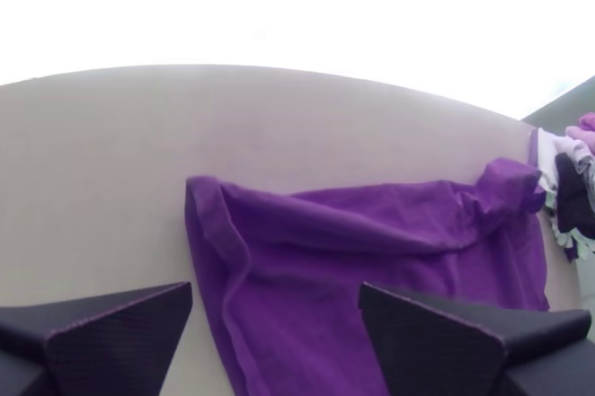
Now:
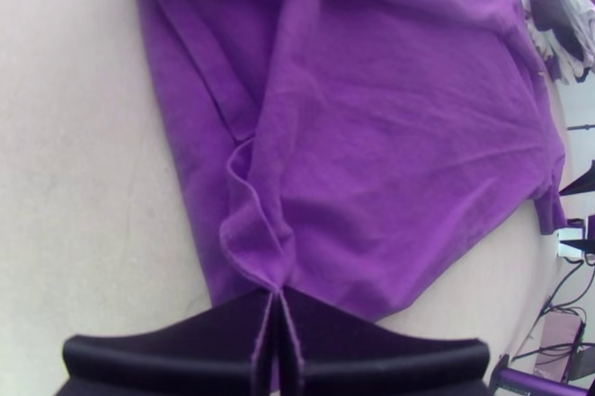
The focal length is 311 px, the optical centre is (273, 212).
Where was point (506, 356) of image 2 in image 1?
out of view
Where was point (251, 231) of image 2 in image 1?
out of view
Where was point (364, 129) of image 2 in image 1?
out of view
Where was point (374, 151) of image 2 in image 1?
out of view
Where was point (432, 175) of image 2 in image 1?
out of view
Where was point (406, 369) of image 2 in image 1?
on the gripper
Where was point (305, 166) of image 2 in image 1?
out of view
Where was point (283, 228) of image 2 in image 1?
out of view
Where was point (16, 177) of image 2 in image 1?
out of view
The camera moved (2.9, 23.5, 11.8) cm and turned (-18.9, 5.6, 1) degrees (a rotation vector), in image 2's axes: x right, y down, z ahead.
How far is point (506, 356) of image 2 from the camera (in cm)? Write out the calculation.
Match in image 1: out of view, so can't triangulate
Estimated depth ≈ 27.9 cm
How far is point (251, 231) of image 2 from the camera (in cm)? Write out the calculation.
Match in image 1: out of view, so can't triangulate
Estimated depth ≈ 11.4 cm
